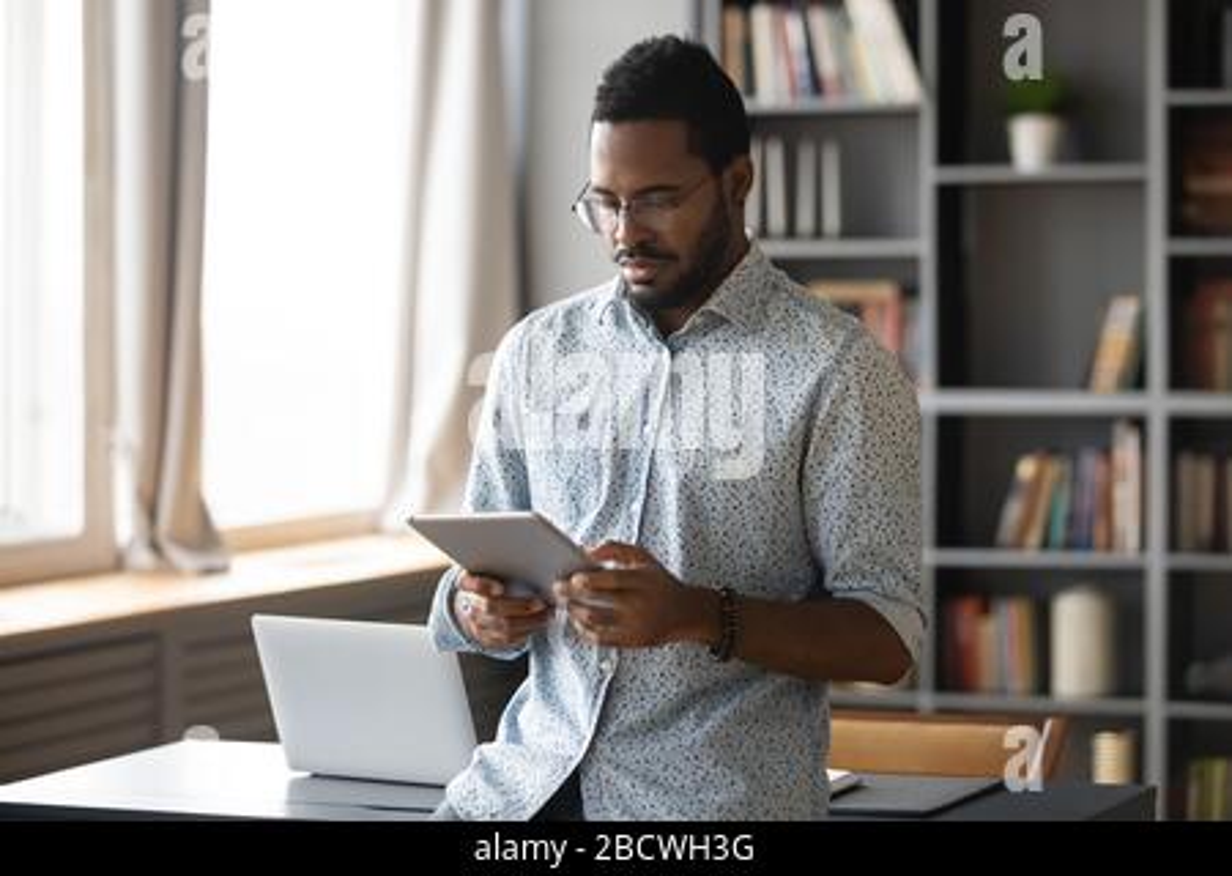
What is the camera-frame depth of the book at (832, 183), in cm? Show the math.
Opposite edges: (831, 140), (831, 238)
Real size parallel to the image plane ~ 21.6 cm
Size in the image = 238 - 140 = 98 px
Focal length ~ 4000 px
Distance = focal length * real size / size in the image = 4000 * 21.6 / 98 = 881.6 cm
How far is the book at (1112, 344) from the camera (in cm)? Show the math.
Opposite edges: (1129, 294), (1109, 393)
Real size parallel to the image plane ~ 21.6 cm
Size in the image = sqrt((1129 - 1109)**2 + (393 - 294)**2) = 101 px
Distance = focal length * real size / size in the image = 4000 * 21.6 / 101 = 855.4 cm
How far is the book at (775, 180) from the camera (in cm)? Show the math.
Opposite edges: (774, 136), (776, 238)
Real size parallel to the image plane ~ 22.4 cm
Size in the image = sqrt((776 - 774)**2 + (238 - 136)**2) = 102 px
Distance = focal length * real size / size in the image = 4000 * 22.4 / 102 = 878.4 cm
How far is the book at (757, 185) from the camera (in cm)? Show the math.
Opposite edges: (755, 136), (755, 238)
Real size parallel to the image plane ~ 22.2 cm
Size in the image = 238 - 136 = 102 px
Distance = focal length * real size / size in the image = 4000 * 22.2 / 102 = 870.6 cm
